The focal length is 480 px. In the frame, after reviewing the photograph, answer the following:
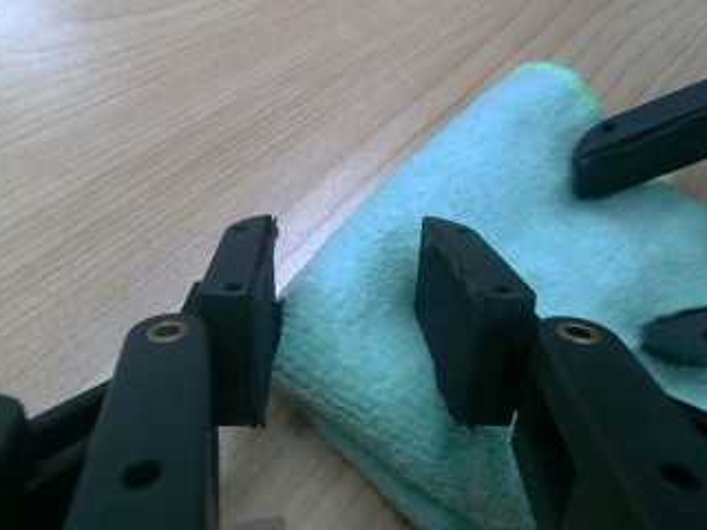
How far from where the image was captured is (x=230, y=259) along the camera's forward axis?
83 millimetres

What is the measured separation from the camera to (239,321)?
74 millimetres

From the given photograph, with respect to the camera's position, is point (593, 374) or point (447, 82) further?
point (447, 82)

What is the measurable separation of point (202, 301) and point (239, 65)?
112 mm

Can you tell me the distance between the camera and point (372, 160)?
5.87 inches

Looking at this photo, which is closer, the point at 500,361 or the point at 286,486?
the point at 500,361

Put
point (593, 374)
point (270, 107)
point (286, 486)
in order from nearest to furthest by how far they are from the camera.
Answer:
point (593, 374)
point (286, 486)
point (270, 107)

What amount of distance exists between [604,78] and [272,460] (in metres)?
0.18

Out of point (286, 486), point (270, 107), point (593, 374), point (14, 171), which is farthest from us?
point (270, 107)

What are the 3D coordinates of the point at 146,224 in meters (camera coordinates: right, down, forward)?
(-0.056, -0.011, 0.125)

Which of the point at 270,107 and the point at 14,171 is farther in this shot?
the point at 270,107

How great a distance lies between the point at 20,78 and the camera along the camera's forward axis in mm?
139

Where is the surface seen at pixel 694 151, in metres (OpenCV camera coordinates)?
(0.089, -0.030, 0.132)

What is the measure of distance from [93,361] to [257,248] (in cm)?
5.4

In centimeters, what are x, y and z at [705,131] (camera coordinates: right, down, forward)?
(8.8, -3.3, 12.6)

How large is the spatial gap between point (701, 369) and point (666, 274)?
0.03m

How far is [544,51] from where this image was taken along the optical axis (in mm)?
188

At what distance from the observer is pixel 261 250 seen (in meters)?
0.09

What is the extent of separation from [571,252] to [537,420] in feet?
0.20

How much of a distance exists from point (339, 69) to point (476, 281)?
114mm

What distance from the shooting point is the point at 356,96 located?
160 mm

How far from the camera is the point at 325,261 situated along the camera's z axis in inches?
4.02

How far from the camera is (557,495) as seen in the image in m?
0.07
